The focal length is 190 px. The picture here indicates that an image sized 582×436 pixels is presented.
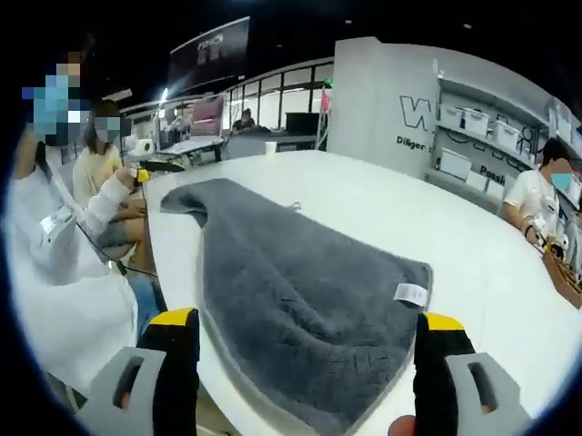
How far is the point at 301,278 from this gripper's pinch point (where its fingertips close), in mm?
151

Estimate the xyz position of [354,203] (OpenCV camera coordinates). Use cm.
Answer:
(15.9, -7.0, 55.5)

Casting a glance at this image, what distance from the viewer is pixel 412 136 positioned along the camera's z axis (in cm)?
216.3

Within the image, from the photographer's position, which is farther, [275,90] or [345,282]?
[275,90]

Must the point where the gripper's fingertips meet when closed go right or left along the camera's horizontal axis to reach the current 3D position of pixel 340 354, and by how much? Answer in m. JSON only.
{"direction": "right", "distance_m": 0.033}

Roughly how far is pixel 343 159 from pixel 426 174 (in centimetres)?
180.3

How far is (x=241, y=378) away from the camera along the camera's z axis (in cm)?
14.7

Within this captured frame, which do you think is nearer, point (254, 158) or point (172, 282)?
point (172, 282)

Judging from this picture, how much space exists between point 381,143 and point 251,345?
2.998m

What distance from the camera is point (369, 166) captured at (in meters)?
1.089

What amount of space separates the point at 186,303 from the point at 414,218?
1.918ft

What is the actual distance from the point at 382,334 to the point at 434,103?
291.2cm

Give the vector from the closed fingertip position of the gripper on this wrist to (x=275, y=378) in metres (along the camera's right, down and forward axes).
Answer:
(-0.038, 0.102, 0.024)

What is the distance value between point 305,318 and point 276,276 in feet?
0.264

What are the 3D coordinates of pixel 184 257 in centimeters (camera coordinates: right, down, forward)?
(-21.1, 5.6, 30.0)

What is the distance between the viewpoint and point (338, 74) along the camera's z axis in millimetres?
2360

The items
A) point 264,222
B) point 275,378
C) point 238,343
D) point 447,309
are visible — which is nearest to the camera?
point 275,378

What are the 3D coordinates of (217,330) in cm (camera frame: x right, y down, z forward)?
(-10.1, 12.7, 19.5)

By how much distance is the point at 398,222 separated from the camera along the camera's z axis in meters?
0.466

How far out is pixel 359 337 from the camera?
0.199 m

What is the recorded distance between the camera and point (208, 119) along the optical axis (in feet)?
2.641

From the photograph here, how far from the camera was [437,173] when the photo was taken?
1.713m

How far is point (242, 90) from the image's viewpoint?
4909 mm

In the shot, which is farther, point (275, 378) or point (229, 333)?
point (229, 333)

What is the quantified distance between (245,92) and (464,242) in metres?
6.671

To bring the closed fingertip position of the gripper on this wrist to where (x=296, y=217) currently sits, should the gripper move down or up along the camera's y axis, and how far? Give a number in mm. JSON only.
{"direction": "up", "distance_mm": 75}

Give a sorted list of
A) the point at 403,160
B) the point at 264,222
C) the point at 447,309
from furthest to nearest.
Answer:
the point at 403,160 → the point at 264,222 → the point at 447,309
